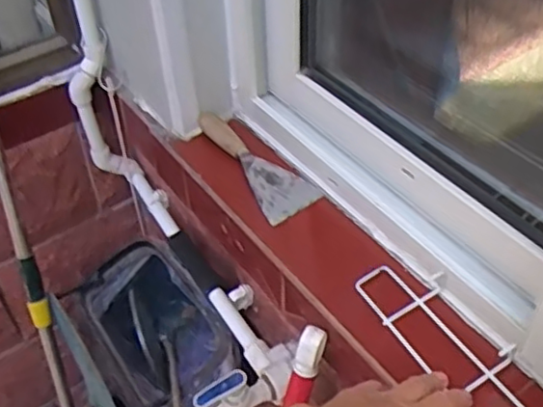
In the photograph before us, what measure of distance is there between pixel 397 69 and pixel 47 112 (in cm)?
63.5

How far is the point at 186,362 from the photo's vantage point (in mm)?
1107

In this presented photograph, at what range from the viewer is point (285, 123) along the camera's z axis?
80.2 centimetres

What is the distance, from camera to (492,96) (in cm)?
220.3

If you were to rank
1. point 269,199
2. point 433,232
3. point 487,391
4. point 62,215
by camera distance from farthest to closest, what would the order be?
point 62,215
point 269,199
point 433,232
point 487,391

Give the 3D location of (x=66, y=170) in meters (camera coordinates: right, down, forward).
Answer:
(-0.326, -0.054, 1.041)

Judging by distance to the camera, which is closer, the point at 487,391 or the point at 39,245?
the point at 487,391

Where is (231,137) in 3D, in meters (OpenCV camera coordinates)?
(-0.048, -0.082, 0.804)

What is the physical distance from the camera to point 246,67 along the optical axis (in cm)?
81.5

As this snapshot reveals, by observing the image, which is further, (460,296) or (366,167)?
(366,167)

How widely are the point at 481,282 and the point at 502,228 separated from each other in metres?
0.053

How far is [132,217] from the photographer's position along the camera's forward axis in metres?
1.211

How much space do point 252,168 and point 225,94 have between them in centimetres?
12.1

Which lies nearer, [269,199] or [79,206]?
[269,199]

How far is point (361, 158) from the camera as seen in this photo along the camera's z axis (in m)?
0.707

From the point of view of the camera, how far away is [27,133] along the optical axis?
96.0 centimetres

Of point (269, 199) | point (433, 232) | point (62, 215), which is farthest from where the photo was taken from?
point (62, 215)

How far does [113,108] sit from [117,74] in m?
0.059

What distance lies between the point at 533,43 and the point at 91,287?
208.1cm

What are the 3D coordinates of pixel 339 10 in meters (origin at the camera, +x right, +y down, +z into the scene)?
(0.091, -0.259, 0.872)

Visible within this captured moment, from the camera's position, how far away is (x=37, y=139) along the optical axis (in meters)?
0.980

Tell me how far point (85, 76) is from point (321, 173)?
0.405m

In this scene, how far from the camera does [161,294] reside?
1183mm
